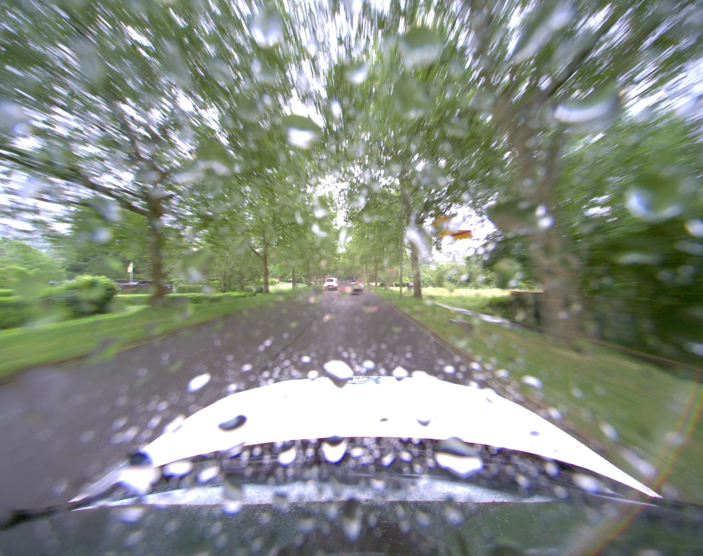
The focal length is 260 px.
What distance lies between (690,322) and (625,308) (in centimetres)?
522

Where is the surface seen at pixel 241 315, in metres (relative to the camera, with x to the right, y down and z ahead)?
(-5.02, 1.68, 11.50)

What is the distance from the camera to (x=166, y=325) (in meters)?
8.10

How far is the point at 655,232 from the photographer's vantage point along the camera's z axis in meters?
8.08

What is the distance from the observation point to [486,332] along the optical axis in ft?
21.9

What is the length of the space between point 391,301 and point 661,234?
454 inches

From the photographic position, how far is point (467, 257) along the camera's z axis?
20993 millimetres

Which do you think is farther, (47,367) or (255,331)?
(255,331)

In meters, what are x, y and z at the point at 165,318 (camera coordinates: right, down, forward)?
(-6.44, 1.41, 8.89)

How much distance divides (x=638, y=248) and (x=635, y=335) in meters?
4.08

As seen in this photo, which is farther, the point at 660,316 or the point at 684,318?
the point at 660,316

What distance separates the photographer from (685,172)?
220 inches

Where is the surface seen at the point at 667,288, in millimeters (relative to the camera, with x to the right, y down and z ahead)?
(9503, 360, 8028)

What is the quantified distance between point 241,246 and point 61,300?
772 inches

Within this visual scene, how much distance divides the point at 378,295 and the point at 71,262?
190 ft

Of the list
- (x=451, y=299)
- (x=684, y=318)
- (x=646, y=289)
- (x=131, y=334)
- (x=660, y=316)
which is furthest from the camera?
(x=451, y=299)

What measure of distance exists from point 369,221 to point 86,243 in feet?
67.3

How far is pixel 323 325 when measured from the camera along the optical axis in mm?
8853

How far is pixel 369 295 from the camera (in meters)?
27.0

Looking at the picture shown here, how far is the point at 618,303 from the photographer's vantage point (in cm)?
1140

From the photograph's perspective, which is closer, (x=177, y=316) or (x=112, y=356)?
(x=112, y=356)

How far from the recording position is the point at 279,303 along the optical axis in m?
18.4

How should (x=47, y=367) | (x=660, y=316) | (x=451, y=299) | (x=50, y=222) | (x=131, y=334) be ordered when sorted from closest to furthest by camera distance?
(x=47, y=367), (x=131, y=334), (x=660, y=316), (x=50, y=222), (x=451, y=299)
